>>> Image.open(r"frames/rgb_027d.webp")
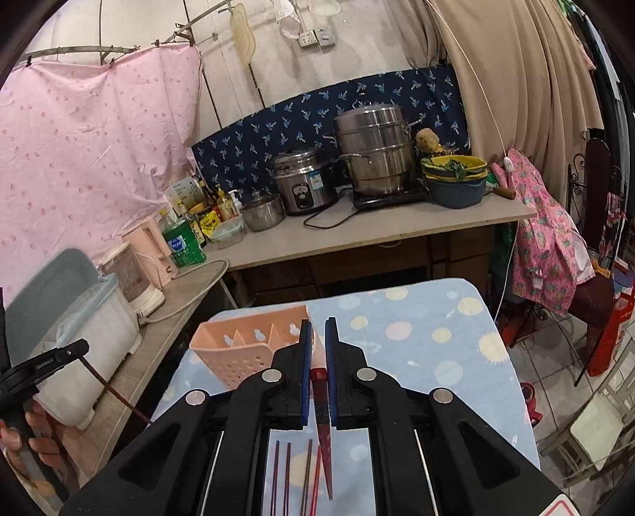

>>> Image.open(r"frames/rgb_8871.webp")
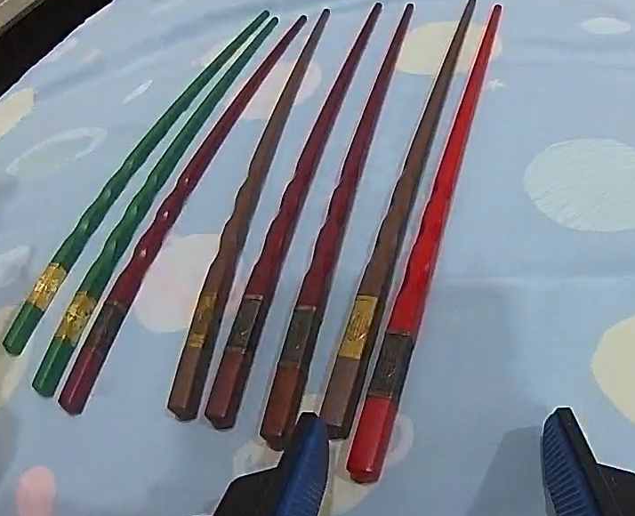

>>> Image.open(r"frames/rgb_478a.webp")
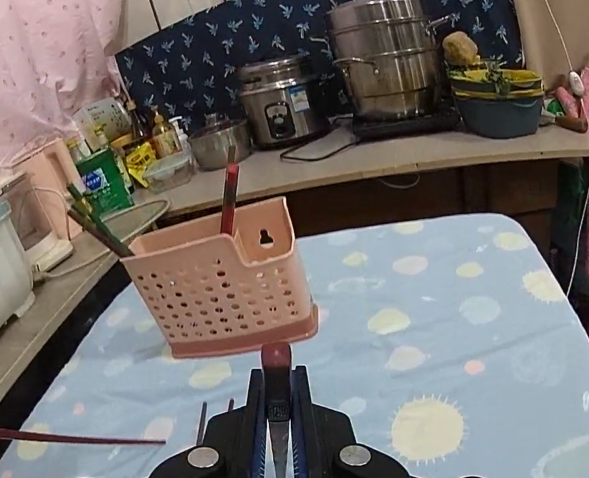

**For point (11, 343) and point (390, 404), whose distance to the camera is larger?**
Point (11, 343).

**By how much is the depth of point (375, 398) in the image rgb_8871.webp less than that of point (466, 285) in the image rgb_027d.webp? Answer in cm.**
32.8cm.

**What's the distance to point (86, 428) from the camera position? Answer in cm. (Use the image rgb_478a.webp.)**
36.6cm.

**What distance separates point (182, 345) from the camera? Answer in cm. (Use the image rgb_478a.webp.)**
44.2cm.

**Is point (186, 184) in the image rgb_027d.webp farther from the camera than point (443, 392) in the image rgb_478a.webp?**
Yes.

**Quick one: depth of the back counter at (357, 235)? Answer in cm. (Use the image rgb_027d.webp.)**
73.8cm.

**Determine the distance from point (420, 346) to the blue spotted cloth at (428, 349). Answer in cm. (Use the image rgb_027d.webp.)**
1.7cm.

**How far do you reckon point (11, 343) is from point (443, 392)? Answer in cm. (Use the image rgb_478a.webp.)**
59.7cm.

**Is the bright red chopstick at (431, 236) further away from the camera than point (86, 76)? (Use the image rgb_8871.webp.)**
No.

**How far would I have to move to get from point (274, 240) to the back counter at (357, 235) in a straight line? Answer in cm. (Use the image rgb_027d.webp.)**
31.8cm.

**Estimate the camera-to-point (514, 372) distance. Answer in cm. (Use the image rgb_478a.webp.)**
29.7cm.

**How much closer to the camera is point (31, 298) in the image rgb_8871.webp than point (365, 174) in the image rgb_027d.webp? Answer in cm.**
61.2cm.

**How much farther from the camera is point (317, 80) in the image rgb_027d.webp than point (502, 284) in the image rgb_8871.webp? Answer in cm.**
85.5cm.

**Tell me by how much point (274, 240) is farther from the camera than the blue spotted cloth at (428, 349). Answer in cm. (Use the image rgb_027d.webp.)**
52.1cm.

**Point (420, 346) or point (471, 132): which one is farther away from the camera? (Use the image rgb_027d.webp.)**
Point (471, 132).

